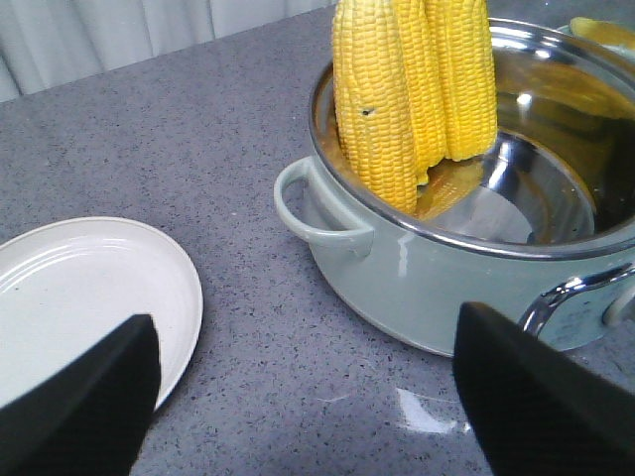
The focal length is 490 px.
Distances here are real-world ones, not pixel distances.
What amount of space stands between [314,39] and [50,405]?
2.067ft

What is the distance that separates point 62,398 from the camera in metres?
0.078

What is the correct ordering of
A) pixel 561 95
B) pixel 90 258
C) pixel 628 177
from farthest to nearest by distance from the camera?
pixel 90 258, pixel 561 95, pixel 628 177

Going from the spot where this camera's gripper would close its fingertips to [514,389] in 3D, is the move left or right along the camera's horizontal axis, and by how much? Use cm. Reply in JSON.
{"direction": "right", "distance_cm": 3.6}

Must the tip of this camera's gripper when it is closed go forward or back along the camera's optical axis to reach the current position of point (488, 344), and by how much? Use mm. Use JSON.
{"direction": "back", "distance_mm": 24}

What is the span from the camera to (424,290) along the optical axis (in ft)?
0.921

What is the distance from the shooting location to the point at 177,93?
0.576 m

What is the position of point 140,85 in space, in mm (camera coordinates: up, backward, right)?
(155, -587, -193)

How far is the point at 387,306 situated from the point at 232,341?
124mm

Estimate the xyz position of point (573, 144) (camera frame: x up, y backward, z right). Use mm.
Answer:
(55, -379, 208)

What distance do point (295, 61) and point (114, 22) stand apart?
217 millimetres

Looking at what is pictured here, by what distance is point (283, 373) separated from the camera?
1.138 ft

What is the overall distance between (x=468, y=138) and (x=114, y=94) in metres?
0.409

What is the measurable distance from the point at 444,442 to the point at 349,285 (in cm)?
11.5

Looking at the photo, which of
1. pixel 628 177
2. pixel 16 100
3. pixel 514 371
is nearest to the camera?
pixel 514 371

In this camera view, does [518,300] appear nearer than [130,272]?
Yes

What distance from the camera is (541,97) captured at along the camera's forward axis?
38.9cm

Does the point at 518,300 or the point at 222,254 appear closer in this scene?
the point at 518,300

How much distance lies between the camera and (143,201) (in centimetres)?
46.1

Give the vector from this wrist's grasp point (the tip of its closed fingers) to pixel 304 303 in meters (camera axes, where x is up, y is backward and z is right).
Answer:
(-0.039, -0.263, 0.001)

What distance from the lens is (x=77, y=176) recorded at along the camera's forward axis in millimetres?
487

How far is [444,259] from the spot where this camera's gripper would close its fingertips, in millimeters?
158

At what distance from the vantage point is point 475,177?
16.05 inches

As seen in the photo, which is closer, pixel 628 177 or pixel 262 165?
pixel 628 177

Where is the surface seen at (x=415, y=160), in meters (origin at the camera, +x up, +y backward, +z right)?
(0.040, -0.356, 0.081)

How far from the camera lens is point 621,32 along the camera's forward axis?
0.533m
